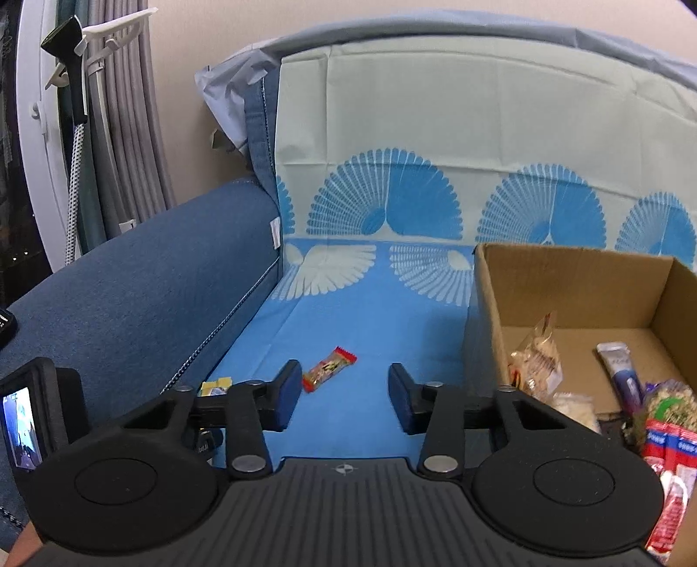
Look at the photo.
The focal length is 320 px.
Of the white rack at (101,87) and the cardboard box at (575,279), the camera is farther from the white rack.
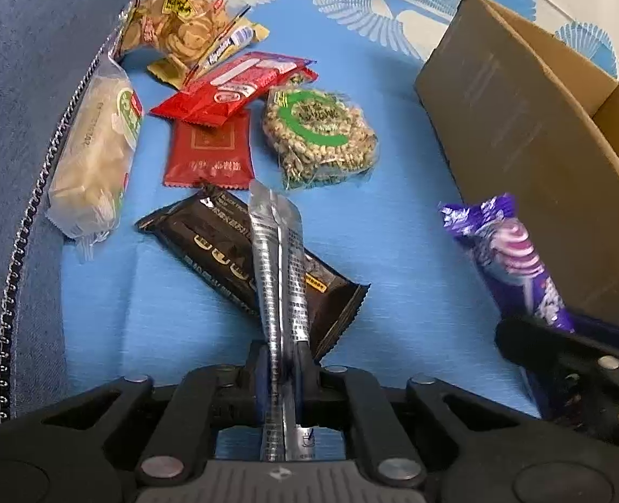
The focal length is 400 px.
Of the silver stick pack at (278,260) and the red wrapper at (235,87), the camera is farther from the red wrapper.
